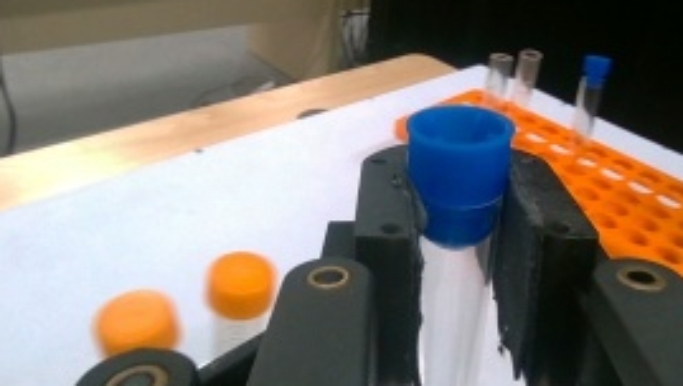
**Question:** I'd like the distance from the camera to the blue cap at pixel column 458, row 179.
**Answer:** 93 mm

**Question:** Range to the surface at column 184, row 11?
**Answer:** 1645 mm

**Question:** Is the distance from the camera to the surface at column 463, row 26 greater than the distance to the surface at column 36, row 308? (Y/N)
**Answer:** Y

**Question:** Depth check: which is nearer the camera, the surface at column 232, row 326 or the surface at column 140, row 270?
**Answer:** The surface at column 232, row 326

